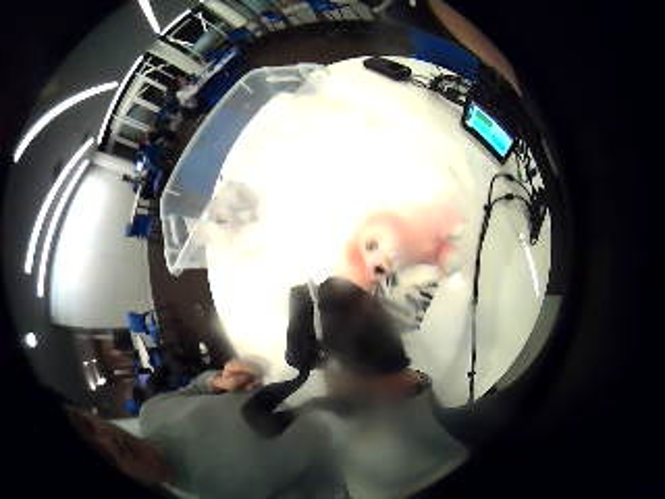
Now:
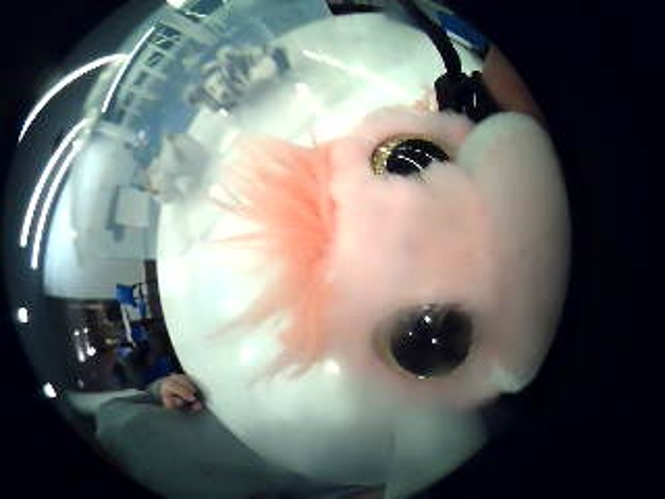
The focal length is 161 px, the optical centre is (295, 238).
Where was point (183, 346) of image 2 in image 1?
[242, 332]
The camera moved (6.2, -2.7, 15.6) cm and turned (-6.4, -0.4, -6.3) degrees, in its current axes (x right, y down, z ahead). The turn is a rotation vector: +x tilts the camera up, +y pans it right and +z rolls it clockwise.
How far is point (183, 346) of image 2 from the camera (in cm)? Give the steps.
In image 1: (242, 332)
Lens distortion: too large to triangulate
Depth by eye ≈ 23.4 cm
